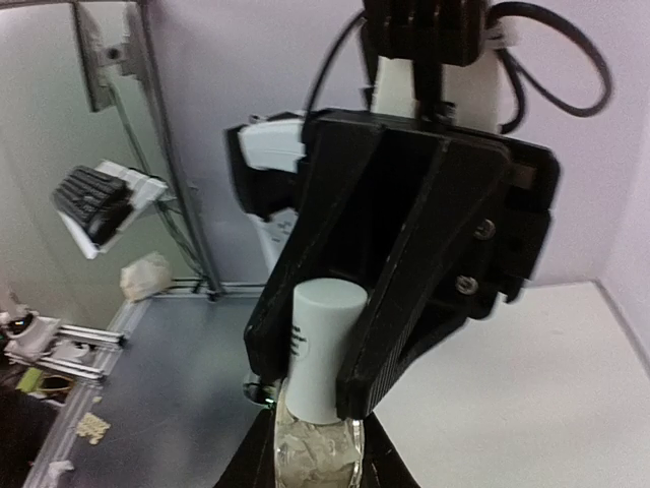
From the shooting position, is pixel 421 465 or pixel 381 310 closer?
pixel 381 310

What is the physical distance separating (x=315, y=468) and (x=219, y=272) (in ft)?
2.769

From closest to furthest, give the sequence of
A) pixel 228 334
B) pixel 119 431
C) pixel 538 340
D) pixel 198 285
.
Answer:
pixel 119 431 → pixel 538 340 → pixel 228 334 → pixel 198 285

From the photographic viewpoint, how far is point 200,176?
71.9cm

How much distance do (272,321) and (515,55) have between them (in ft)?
2.203

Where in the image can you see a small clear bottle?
[315,439]

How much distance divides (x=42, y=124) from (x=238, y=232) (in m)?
1.013

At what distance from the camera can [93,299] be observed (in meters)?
1.537

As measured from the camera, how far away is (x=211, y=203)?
75.8 centimetres

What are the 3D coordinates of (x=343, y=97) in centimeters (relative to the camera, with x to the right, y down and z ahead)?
(4.8, -26.9, 60.0)

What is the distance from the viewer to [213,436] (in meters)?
0.551

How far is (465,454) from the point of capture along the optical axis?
471 mm

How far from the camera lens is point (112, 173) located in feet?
2.387

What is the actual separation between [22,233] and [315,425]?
6.463 ft

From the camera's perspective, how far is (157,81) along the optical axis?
591 millimetres

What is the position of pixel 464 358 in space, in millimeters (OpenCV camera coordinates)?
(295, 228, 635)

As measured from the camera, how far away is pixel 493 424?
1.654 ft

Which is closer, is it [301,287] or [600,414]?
[301,287]
